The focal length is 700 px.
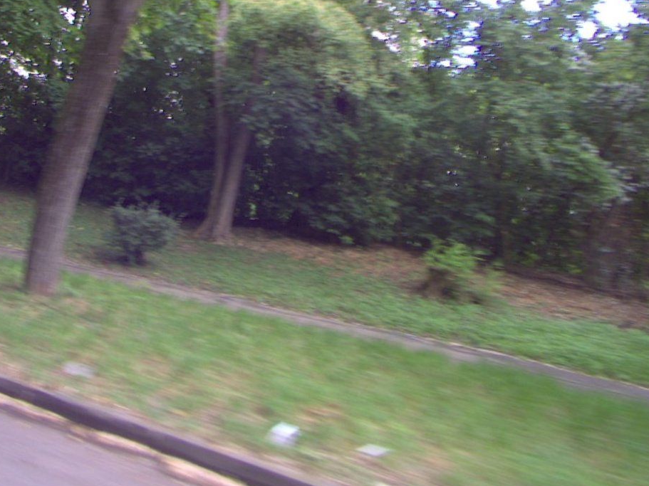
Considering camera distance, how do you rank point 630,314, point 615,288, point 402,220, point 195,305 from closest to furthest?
point 195,305 < point 630,314 < point 615,288 < point 402,220

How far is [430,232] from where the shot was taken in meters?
17.6

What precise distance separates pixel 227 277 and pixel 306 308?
2.10m

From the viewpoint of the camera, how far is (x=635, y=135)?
12965 mm

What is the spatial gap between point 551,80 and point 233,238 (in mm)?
7079

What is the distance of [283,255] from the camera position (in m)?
14.9

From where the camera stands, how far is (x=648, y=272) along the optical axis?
13.7m

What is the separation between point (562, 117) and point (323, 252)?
519 cm

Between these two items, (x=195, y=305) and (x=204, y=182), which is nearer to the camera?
(x=195, y=305)

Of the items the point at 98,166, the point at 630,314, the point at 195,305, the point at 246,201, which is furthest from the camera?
the point at 98,166

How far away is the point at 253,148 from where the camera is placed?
54.9 feet

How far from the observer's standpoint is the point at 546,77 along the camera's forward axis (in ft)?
47.4

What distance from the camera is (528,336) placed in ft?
36.0

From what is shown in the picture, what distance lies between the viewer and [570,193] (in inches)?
573

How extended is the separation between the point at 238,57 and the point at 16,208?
6.93 meters

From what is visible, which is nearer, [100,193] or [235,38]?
[235,38]

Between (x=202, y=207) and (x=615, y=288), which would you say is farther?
(x=202, y=207)

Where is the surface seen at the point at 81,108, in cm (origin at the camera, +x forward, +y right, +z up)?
(666, -241, 129)

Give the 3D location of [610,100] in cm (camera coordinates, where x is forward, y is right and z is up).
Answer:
(1408, 515, 256)

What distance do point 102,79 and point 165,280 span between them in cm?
609

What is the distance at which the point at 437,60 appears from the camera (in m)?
16.2

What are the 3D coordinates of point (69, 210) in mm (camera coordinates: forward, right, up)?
(6824, -2587, 299)

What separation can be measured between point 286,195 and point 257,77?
2.65m
